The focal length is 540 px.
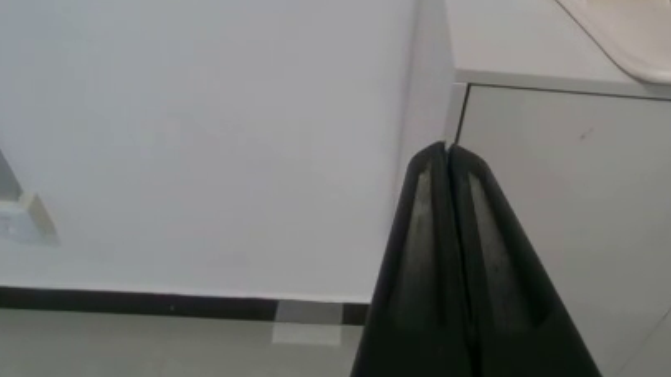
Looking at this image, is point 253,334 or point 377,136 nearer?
point 377,136

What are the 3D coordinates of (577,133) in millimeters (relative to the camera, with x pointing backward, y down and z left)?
(-300, -33, -142)

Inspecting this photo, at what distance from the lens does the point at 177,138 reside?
0.659m

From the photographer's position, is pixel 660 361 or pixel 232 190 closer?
pixel 660 361

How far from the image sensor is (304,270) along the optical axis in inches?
32.60

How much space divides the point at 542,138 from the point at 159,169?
52.0 centimetres

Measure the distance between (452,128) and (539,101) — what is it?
0.051 m

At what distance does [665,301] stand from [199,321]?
0.715m

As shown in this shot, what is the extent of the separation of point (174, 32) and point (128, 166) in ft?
0.685

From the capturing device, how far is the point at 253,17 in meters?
0.545

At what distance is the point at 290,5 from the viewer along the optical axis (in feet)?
1.748

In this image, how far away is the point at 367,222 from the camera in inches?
29.15

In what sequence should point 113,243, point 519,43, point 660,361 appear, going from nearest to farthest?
point 519,43
point 660,361
point 113,243

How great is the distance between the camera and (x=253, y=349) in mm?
888

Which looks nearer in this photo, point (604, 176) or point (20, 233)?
point (604, 176)

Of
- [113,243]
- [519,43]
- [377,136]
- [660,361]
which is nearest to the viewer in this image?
[519,43]

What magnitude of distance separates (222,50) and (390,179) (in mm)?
252

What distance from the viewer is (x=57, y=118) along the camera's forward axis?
65.0 centimetres

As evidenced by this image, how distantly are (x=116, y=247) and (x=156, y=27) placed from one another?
0.376m

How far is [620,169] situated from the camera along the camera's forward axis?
0.320 m

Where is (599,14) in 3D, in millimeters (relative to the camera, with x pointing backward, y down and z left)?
(-307, -107, -160)

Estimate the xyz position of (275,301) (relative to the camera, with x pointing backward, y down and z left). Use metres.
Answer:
(-0.882, 0.182, 0.096)

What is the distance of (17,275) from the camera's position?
2.856ft
